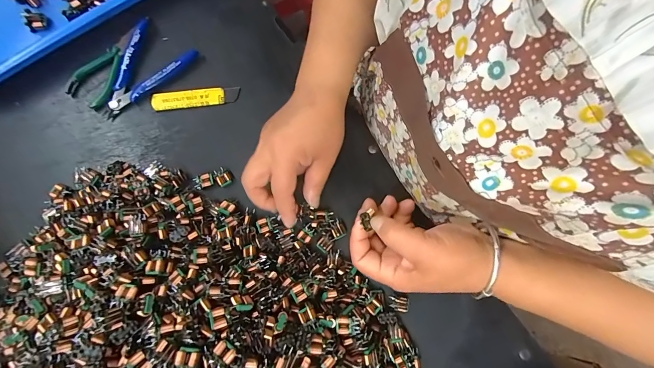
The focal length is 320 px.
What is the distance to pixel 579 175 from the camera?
0.17 metres

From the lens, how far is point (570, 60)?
5.91 inches

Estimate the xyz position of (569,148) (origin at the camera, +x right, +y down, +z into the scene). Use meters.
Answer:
(0.128, -0.019, 0.166)

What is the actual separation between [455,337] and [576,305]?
0.12 metres

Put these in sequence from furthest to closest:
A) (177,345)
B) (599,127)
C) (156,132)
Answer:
(156,132), (177,345), (599,127)

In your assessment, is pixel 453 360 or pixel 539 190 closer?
pixel 539 190

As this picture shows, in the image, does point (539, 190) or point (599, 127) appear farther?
point (539, 190)

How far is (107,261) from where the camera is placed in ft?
0.84

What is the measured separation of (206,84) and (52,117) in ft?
0.57

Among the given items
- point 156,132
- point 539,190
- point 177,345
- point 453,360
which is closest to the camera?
point 539,190

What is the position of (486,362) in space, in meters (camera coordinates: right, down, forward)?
(0.154, 0.173, 0.306)

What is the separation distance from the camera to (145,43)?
0.37m

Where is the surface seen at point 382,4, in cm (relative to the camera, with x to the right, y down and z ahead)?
(4.1, -13.2, 23.2)

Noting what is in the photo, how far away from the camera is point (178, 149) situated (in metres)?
0.35

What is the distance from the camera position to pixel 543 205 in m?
0.18

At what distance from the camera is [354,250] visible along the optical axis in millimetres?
279

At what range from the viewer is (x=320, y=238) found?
1.070ft

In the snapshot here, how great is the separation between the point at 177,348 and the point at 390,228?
17.6 cm

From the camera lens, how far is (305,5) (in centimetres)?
103.1

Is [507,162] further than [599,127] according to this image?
Yes

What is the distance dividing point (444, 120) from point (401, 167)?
0.10 metres

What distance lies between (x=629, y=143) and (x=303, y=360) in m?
0.24

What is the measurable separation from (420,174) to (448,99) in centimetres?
7.8
